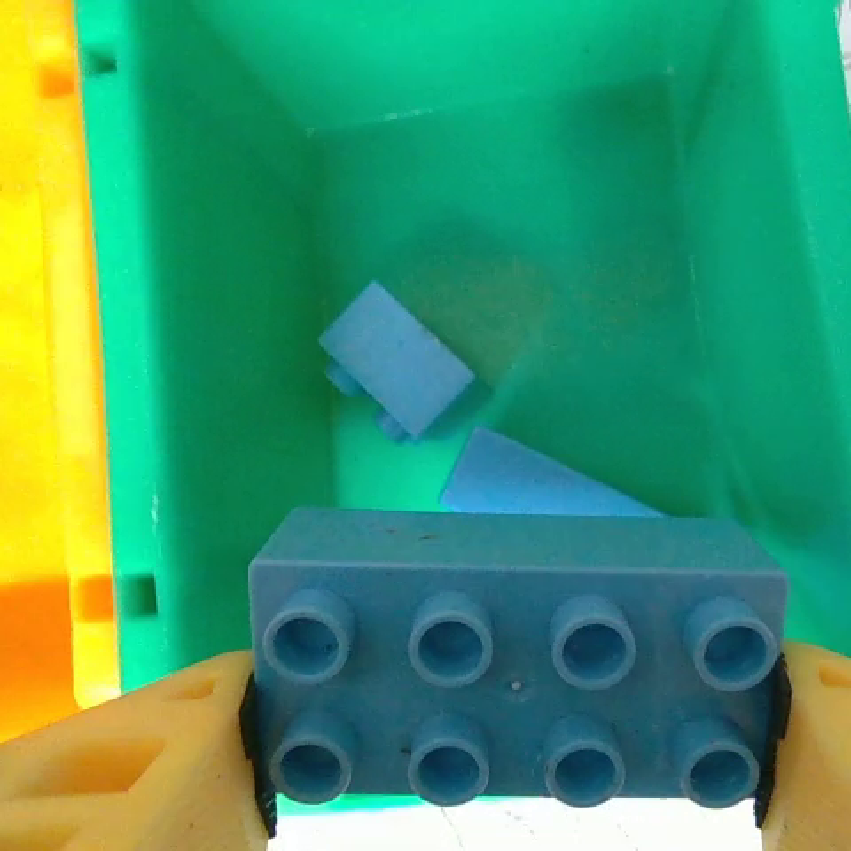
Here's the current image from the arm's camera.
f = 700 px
**Question:** If the camera pans right, will the orange-yellow plastic bin at (22, 601) drift toward the middle of the frame? Return JSON.
**Answer:** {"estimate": "no"}

**Question:** Were the photo reflected across its vertical midline, where would the orange-yellow plastic bin at (22, 601) end up, left or right? Return JSON.
**Answer:** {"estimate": "right"}

